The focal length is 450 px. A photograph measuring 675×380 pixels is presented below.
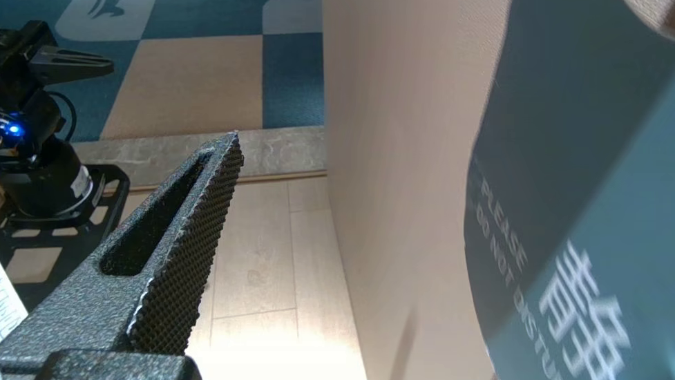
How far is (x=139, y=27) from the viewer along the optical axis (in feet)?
7.08

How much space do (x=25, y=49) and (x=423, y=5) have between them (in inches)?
15.95

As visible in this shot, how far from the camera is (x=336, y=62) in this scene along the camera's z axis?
2.708ft

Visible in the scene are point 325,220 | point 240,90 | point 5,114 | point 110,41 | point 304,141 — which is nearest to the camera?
point 5,114

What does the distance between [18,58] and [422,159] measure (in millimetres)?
412

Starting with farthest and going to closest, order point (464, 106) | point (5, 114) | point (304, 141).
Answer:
1. point (304, 141)
2. point (5, 114)
3. point (464, 106)

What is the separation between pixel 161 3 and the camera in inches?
92.16

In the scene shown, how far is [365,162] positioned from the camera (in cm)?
68.3

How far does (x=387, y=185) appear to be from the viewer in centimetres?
55.4

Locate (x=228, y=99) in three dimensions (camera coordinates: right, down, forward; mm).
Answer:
(-396, -330, 1651)

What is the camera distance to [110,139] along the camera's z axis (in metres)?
1.55

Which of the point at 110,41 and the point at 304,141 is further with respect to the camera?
the point at 110,41

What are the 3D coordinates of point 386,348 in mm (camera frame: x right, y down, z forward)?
(79, 253, 710)

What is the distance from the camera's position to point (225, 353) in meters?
1.02

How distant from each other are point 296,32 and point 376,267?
1.52 metres

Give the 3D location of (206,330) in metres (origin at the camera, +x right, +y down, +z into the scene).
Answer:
(-0.302, 0.327, 1.067)

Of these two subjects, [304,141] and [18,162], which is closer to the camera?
[18,162]

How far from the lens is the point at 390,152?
0.51 m

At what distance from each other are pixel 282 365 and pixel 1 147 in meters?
0.69

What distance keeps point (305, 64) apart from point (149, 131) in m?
0.63

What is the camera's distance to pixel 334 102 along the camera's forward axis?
94.2 centimetres

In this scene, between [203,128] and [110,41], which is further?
[110,41]

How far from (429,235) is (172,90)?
5.089 ft
